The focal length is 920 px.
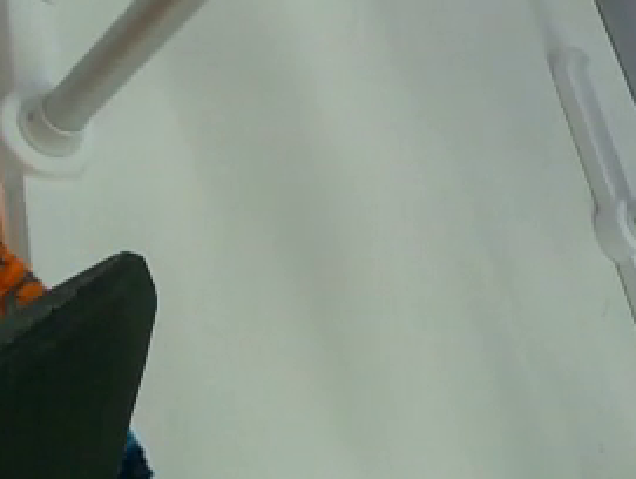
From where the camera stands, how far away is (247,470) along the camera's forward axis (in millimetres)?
535

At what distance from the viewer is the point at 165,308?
1.785 feet

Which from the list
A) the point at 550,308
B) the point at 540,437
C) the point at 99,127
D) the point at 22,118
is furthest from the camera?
the point at 550,308

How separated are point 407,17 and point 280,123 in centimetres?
19.7

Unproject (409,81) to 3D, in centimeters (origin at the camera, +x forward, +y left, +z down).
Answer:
(74.2, -7.6, -13.0)

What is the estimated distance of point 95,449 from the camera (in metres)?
0.130

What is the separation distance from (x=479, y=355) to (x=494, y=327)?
0.101ft

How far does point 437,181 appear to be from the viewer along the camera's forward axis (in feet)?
2.345

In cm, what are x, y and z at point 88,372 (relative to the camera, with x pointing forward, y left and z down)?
(12.5, 2.9, 1.7)

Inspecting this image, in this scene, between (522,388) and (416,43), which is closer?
(522,388)

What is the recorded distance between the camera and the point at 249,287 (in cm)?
58.0

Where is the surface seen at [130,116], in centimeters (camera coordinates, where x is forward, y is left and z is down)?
(57.8, 11.4, -7.7)

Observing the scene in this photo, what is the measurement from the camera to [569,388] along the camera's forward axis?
0.711 metres

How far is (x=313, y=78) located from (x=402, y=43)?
114 millimetres

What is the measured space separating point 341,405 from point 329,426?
1.7 cm

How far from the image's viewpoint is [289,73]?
66.9cm

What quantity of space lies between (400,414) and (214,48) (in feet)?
0.911

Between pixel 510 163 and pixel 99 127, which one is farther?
pixel 510 163

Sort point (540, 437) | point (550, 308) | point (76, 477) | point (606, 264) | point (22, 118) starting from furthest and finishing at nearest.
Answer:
point (606, 264), point (550, 308), point (540, 437), point (22, 118), point (76, 477)

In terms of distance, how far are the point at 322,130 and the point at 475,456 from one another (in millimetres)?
252

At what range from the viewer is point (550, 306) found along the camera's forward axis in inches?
28.97

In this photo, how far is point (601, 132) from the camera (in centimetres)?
84.2

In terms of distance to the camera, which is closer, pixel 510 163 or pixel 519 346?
pixel 519 346
